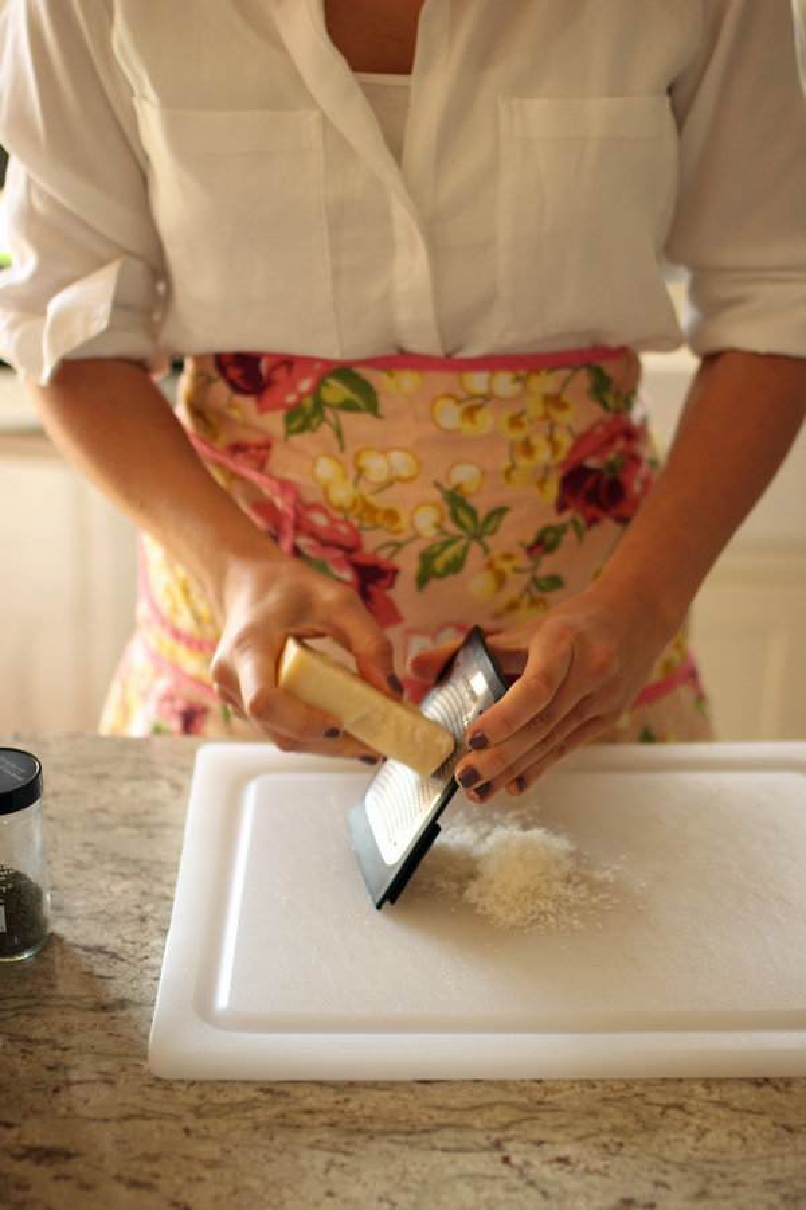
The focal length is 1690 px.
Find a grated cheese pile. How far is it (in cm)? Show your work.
Location: (512, 874)
Endpoints: (429, 853), (610, 898)
Size in the image = sqrt((610 - 429)**2 + (898 - 853)**2) = 187 px
Real size ~ 12.5 cm
Distance = focal length * real size / size in the image = 1690 * 12.5 / 187 = 113.0 cm
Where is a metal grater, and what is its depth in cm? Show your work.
Location: (417, 796)
Endpoints: (368, 888), (481, 632)
Size in the image = sqrt((481 - 368)**2 + (888 - 632)**2) = 280 px
Real size ~ 18.6 cm
Distance = focal length * real size / size in the image = 1690 * 18.6 / 280 = 112.3 cm
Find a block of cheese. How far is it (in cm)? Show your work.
Location: (364, 709)
Endpoints: (281, 656), (445, 760)
Size in the image = sqrt((445 - 281)**2 + (760 - 656)**2) = 194 px
Real size ~ 12.7 cm
Distance = focal length * real size / size in the image = 1690 * 12.7 / 194 = 110.6 cm
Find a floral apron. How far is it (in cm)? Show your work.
Location: (407, 510)
Endpoints: (144, 553), (654, 472)
Size in the image = sqrt((654 - 144)**2 + (553 - 472)**2) = 516 px
Real size ~ 41.0 cm
Distance = focal length * real size / size in the image = 1690 * 41.0 / 516 = 134.3 cm
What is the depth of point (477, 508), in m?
1.335
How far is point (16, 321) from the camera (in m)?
1.294
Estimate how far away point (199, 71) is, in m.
1.208
